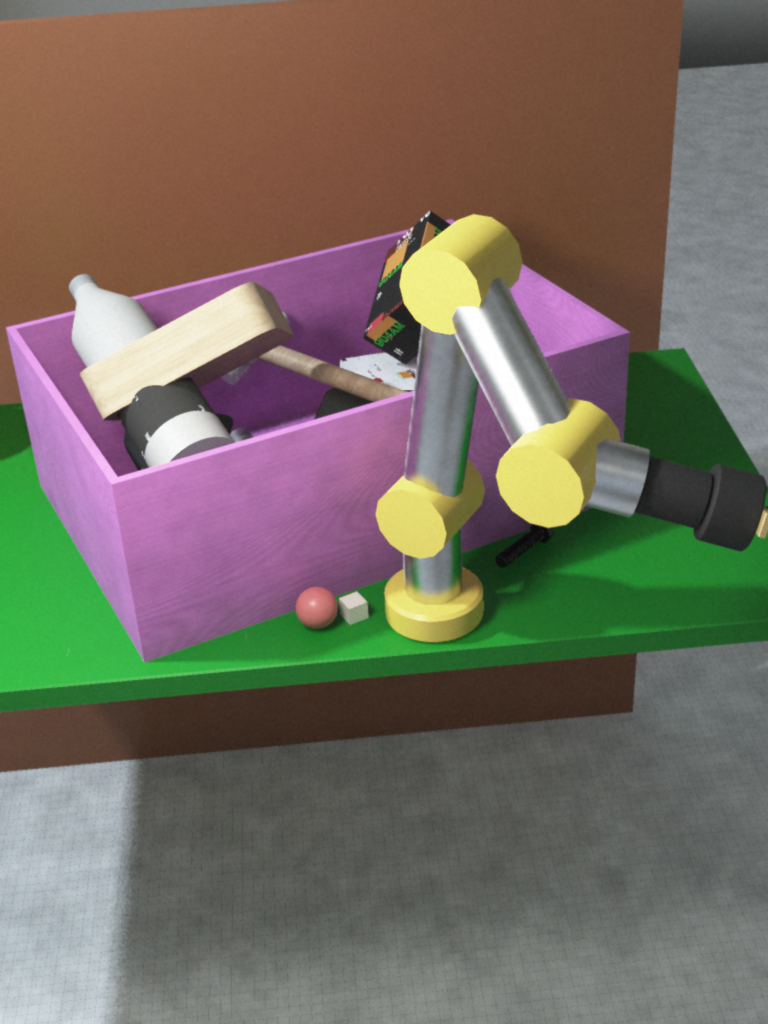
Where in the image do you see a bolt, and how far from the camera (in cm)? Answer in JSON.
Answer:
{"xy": [524, 544], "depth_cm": 154.2}

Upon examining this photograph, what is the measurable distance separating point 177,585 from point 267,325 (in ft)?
0.924

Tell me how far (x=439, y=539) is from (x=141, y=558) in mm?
297

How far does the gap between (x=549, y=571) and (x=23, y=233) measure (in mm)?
938

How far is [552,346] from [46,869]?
1.285 m

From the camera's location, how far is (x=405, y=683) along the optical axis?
2.474 metres

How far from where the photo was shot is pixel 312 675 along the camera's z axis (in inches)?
56.13

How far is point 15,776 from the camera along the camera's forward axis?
2496 millimetres

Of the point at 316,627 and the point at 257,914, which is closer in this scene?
the point at 316,627

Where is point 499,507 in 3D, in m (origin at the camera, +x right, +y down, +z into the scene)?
(0.131, -0.005, 1.558)

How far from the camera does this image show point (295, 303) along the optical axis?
1763 mm

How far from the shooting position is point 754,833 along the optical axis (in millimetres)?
2300

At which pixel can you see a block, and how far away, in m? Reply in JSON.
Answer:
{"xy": [353, 608], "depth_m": 1.454}

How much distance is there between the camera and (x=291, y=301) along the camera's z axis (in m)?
1.759

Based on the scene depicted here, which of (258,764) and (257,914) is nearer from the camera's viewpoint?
(257,914)

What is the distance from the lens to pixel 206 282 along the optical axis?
1.690 m

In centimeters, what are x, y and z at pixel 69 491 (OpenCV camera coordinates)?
(-35.3, -2.3, 154.0)

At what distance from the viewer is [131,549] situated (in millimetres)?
1353

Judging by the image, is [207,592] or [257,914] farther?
[257,914]
